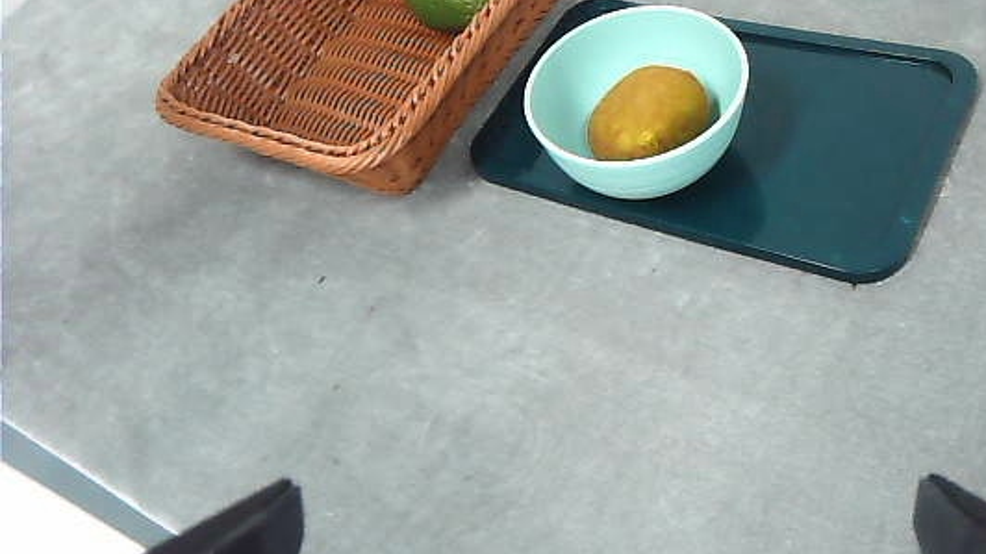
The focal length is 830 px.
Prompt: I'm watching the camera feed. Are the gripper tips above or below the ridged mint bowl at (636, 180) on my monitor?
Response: below

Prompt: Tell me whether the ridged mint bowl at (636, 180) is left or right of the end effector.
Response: right

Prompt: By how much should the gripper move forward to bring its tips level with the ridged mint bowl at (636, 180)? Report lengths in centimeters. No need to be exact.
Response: 31

